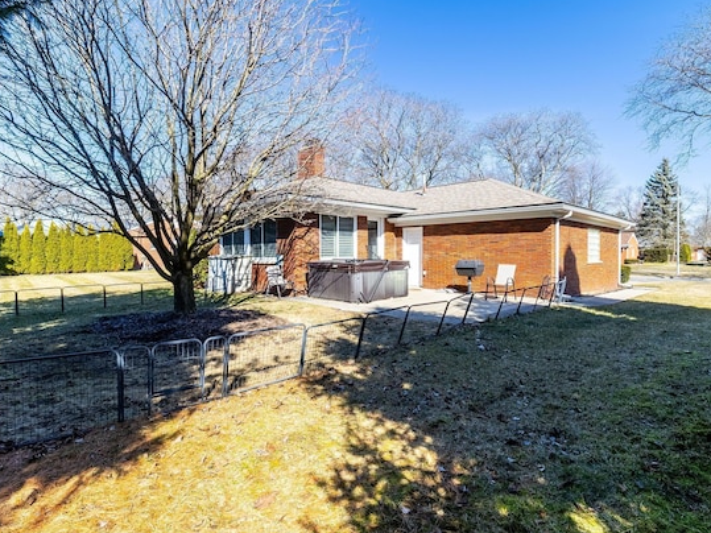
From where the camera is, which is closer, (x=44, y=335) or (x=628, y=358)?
(x=628, y=358)

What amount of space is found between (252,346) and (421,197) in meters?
13.1

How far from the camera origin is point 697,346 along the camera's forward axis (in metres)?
7.05

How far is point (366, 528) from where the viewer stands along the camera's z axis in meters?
2.55

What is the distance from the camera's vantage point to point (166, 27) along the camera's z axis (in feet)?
23.2

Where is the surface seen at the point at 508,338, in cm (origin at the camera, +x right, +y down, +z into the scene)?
(286, 134, 751)

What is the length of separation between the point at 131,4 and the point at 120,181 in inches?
117

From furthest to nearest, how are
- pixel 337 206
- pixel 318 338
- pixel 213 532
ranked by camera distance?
pixel 337 206 → pixel 318 338 → pixel 213 532

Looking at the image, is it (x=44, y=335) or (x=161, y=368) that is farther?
(x=44, y=335)

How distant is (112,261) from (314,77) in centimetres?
2600

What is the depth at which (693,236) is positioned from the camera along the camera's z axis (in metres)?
56.4

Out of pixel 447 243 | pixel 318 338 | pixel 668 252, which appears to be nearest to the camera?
pixel 318 338

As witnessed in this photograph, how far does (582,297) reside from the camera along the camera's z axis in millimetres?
13631

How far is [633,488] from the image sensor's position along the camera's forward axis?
9.62 ft

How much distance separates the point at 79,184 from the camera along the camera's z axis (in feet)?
24.7

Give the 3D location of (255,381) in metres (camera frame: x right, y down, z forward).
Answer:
(-1.30, 1.50, 5.27)

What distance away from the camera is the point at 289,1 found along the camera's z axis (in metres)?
7.57

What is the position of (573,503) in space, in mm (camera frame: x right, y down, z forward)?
(1506, 1634, 2769)

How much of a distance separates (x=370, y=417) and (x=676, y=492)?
99.8 inches

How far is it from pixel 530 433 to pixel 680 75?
12917mm

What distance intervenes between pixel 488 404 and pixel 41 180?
26.5 ft

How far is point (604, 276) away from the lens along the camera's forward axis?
52.1ft

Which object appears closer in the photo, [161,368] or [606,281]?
[161,368]
